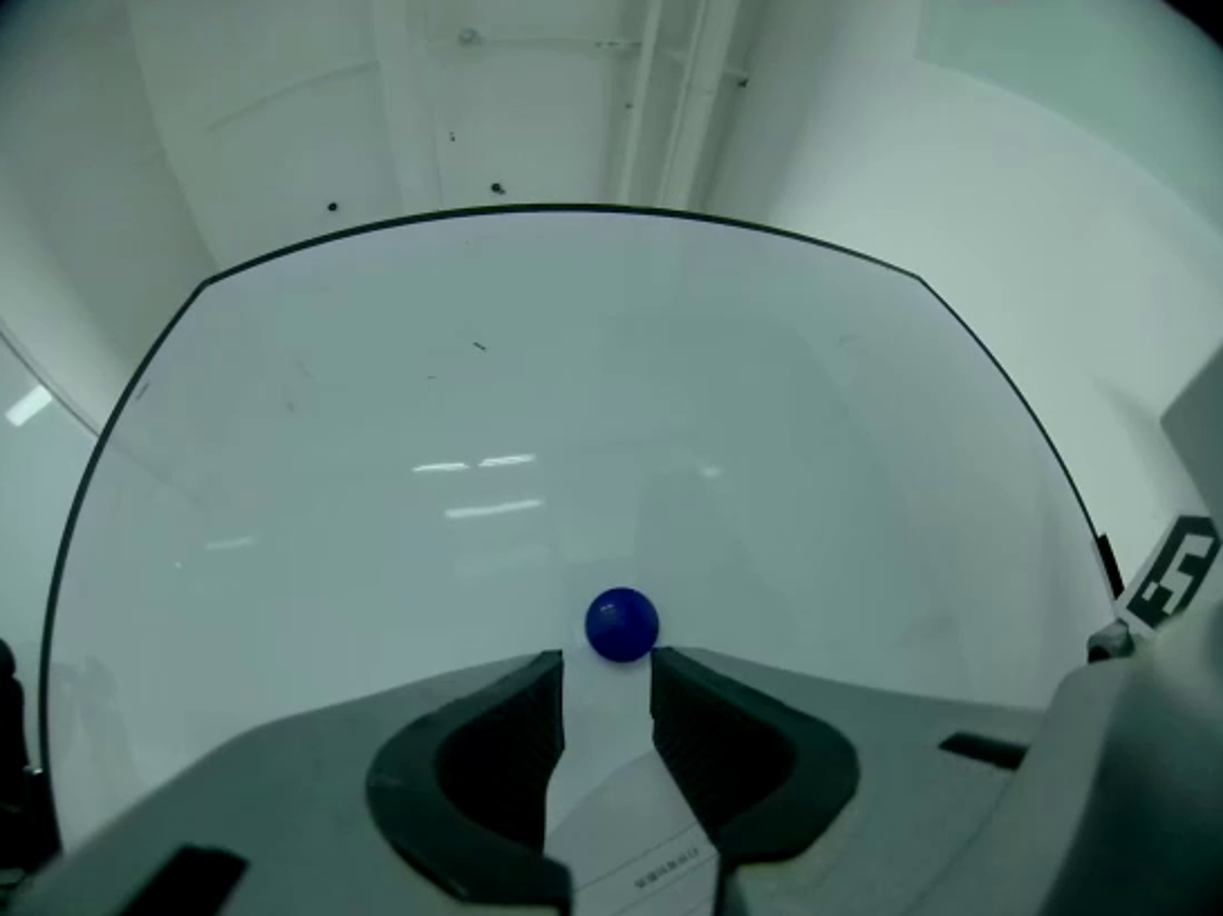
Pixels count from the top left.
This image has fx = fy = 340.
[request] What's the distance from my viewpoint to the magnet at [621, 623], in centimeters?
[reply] roughly 12.2cm
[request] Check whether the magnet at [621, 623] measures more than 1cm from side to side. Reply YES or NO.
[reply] YES
